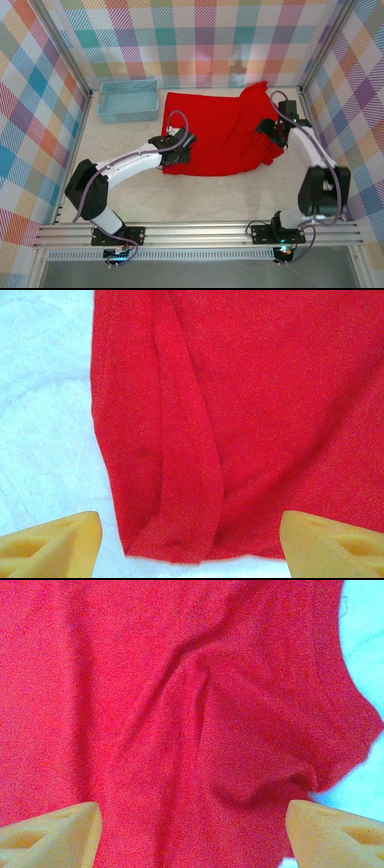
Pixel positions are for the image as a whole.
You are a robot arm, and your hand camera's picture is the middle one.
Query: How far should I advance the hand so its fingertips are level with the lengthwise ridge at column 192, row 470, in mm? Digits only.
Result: 90
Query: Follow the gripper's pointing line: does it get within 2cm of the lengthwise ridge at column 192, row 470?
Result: No.
